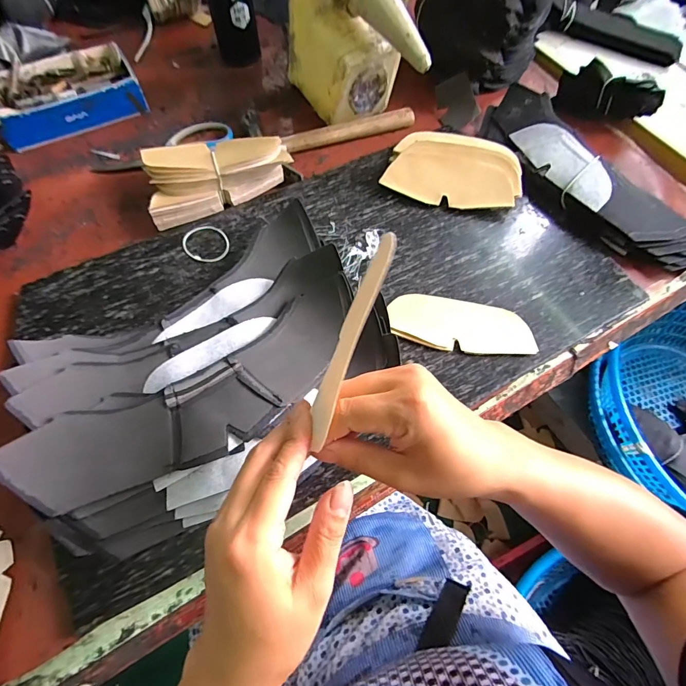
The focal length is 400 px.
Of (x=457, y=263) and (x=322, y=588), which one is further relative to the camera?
(x=457, y=263)

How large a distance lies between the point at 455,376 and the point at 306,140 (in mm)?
385

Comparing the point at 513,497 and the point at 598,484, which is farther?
the point at 598,484

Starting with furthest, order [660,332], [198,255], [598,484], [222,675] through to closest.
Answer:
[660,332]
[198,255]
[598,484]
[222,675]

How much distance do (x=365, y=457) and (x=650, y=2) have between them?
3.172 ft

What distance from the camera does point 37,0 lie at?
0.616 meters

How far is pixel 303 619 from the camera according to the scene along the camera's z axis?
0.205m

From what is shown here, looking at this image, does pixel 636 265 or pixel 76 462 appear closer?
pixel 76 462

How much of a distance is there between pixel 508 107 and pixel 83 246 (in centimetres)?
61.1

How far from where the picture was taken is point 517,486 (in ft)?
0.799

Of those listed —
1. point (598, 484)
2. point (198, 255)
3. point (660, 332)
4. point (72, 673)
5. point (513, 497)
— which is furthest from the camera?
point (660, 332)

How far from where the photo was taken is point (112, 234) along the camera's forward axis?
494 millimetres

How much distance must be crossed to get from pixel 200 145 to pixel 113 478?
1.345 feet

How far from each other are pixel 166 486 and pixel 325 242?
0.315m

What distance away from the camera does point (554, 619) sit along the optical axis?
32.61 inches

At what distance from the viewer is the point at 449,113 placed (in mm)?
593

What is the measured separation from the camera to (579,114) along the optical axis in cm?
63.1

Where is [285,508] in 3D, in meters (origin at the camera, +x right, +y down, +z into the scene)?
(-0.032, 0.091, 0.217)

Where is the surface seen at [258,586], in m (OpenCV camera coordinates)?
(-0.042, 0.121, 0.196)

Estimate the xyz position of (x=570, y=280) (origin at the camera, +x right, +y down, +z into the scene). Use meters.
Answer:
(0.271, -0.075, 0.471)

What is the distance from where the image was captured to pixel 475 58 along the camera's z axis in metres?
0.562

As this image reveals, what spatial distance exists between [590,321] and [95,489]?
51.8 centimetres

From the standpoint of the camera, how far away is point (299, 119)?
23.60 inches
